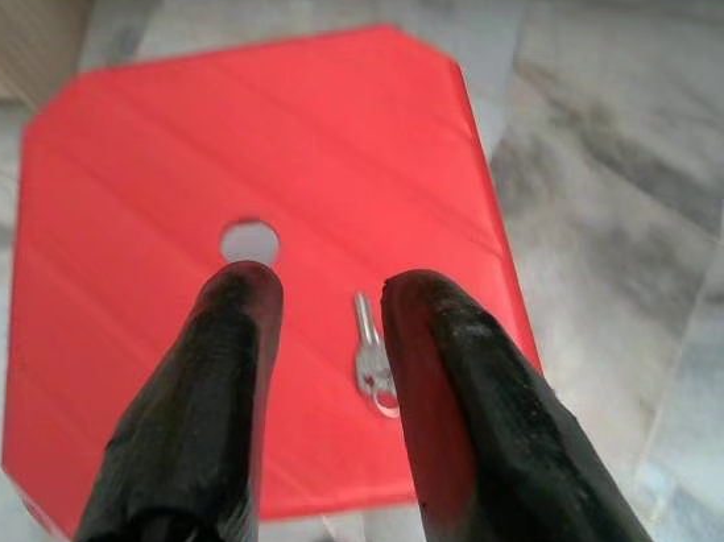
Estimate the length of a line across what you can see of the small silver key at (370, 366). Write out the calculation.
Real size ≈ 5.8 cm
Opposite edges: (354, 296), (382, 414)
Apparent size = √((382 - 354)² + (414 - 296)²) = 121 px
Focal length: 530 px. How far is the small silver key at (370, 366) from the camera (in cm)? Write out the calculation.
Depth = focal length × real size / apparent size = 530 × 5.8 / 121 = 25.4 cm
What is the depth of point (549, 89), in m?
0.82
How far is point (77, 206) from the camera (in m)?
0.30
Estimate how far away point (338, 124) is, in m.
0.30
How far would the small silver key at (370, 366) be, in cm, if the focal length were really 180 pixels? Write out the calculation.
Depth = focal length × real size / apparent size = 180 × 5.8 / 121 = 8.6 cm
